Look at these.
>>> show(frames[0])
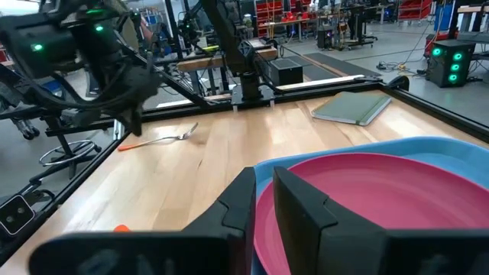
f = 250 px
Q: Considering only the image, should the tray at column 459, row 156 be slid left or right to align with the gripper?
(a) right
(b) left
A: b
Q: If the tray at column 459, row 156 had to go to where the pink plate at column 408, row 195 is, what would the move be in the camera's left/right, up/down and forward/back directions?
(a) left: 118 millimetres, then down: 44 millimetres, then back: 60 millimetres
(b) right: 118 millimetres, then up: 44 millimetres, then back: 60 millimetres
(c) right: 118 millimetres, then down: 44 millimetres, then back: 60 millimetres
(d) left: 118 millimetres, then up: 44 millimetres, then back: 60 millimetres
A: a
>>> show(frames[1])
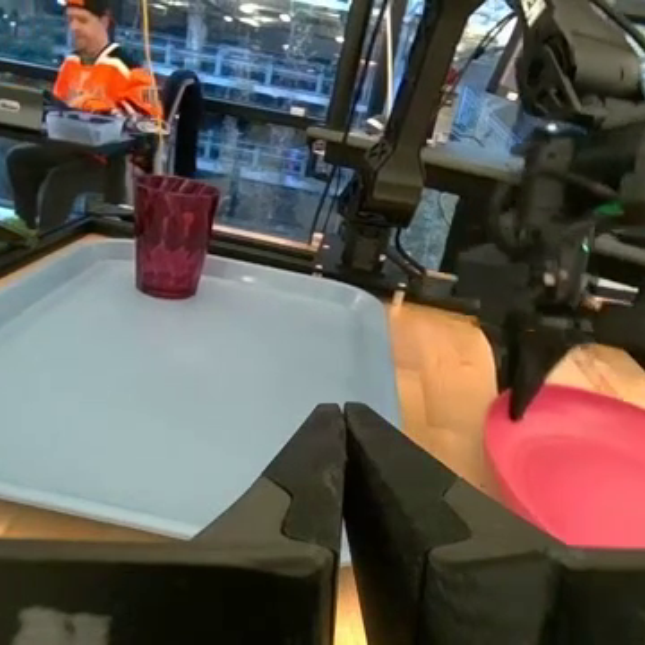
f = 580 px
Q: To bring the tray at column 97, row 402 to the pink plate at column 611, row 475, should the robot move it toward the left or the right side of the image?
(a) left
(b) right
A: b
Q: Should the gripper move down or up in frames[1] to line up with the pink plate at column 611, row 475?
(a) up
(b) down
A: b
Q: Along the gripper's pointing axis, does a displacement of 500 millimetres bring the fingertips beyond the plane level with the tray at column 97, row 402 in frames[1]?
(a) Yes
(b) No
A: a
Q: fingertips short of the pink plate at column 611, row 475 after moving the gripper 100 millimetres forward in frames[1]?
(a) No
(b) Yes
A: b
